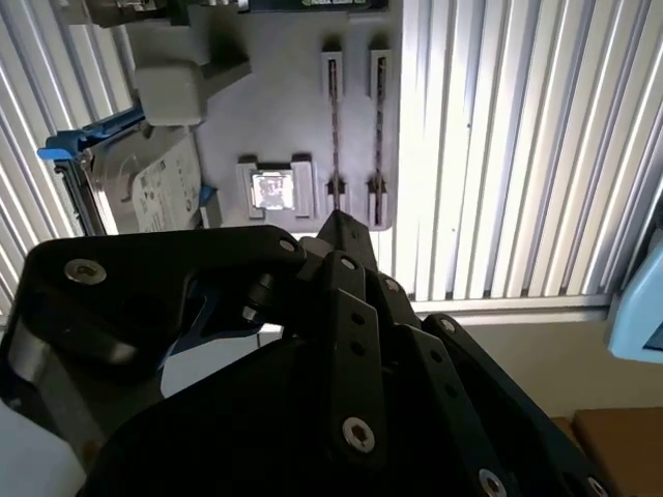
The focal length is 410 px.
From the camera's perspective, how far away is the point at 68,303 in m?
0.07

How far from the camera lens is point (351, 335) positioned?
8.4cm

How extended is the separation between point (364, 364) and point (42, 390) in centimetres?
5.6

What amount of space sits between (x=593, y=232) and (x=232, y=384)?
42.2cm

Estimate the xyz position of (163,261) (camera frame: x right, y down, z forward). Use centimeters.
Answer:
(-3.5, 0.3, 8.5)

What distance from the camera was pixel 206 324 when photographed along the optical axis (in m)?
0.10

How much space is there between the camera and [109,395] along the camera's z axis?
6.6 centimetres

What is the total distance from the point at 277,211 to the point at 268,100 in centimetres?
9.6

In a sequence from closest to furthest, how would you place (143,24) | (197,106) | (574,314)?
(197,106) < (143,24) < (574,314)

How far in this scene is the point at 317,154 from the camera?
1.149 feet

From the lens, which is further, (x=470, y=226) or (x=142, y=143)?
(x=470, y=226)

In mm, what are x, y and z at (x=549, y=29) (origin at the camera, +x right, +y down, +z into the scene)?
(166, -165, 307)

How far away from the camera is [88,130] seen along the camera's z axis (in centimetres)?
21.2

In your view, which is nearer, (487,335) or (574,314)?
(574,314)

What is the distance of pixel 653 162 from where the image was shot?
0.36 meters

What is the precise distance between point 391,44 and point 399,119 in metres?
0.06

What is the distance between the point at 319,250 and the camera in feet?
0.43

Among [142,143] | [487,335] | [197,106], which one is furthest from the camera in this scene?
[487,335]

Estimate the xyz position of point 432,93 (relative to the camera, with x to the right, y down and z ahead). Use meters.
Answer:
(0.083, -0.125, 0.332)

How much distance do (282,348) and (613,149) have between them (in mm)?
386

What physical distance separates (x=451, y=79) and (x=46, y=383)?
33.5cm

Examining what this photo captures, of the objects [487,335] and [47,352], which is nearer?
[47,352]

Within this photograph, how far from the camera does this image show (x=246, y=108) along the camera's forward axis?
0.33 meters
